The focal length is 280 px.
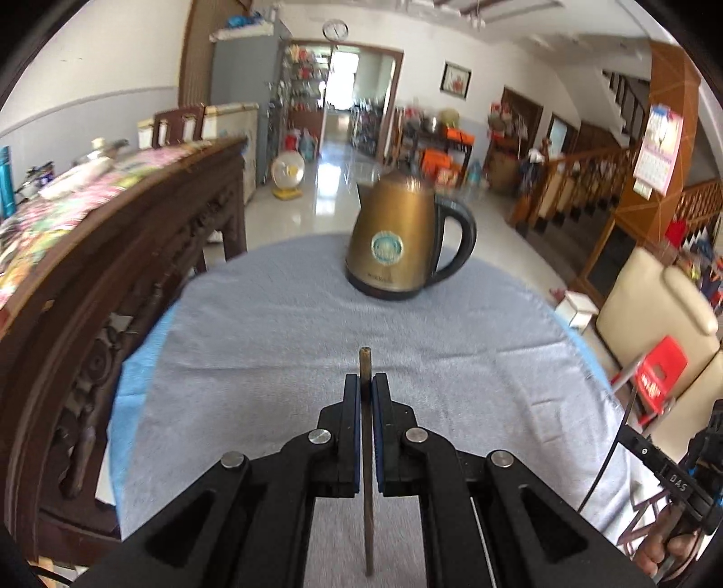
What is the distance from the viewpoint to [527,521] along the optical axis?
0.132ft

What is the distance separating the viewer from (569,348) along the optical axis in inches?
18.48

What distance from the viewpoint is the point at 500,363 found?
414 mm

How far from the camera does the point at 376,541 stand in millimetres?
208

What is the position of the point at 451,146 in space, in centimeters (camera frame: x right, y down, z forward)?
(131.8, -238.3, 336.6)

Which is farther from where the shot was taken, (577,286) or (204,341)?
(577,286)

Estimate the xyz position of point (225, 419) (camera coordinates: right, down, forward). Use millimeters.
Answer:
(-160, 128, 281)

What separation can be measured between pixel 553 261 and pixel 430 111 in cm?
308.4

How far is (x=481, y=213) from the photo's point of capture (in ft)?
9.87

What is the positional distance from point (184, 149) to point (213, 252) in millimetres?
1012

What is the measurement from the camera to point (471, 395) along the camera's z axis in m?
0.36

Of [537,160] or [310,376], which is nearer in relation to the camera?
[310,376]

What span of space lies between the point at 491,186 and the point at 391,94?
2.29 m

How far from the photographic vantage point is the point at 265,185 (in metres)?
2.57

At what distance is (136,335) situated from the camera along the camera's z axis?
0.32 m

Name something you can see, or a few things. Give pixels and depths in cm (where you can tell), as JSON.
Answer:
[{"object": "cloth", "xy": [280, 353], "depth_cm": 36.9}, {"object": "carved dark wooden sideboard", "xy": [113, 281]}, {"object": "brass-coloured kettle", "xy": [398, 244], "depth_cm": 42.7}]

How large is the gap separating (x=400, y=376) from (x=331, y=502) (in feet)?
0.63

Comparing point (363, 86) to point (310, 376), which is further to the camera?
point (363, 86)
